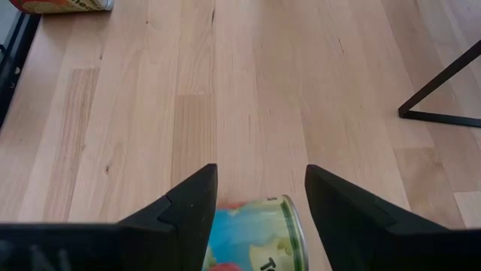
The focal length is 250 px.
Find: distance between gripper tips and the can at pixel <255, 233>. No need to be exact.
around 7 centimeters
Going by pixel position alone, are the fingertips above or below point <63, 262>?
above
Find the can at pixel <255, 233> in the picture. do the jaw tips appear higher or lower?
higher
